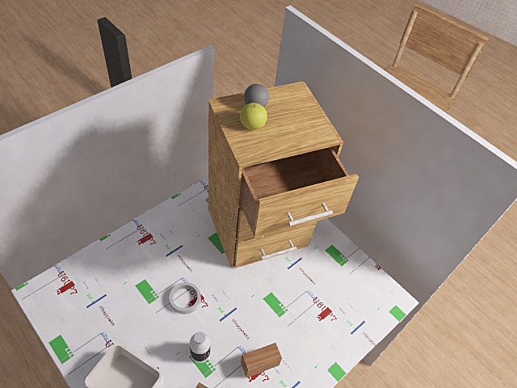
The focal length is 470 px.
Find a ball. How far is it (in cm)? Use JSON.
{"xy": [256, 94], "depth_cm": 120.2}
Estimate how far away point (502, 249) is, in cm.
264.3
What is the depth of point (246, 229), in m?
1.351
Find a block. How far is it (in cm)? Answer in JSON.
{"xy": [261, 360], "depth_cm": 129.2}
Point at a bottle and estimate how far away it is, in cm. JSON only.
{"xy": [199, 347], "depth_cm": 126.3}
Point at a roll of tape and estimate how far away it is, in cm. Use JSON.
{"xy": [179, 288], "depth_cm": 145.9}
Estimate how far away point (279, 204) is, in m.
1.118
